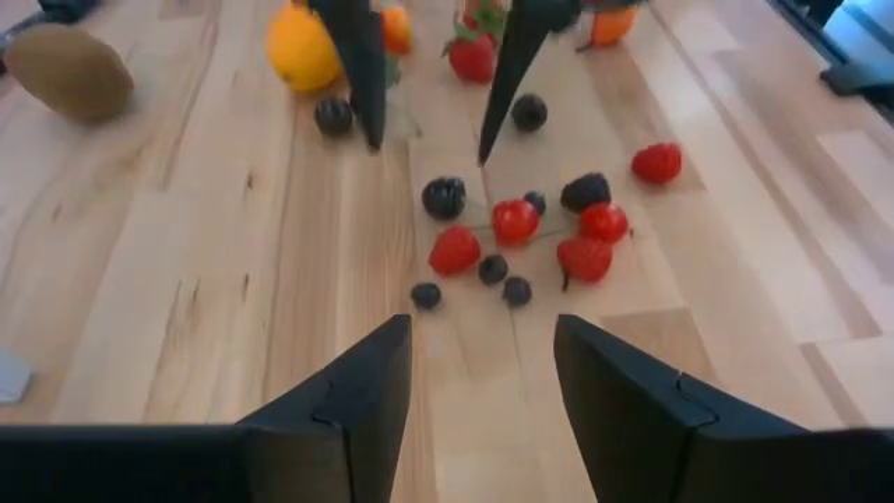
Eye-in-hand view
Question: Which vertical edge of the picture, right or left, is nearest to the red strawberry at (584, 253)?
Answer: right

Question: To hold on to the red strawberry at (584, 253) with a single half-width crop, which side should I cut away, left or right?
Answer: left

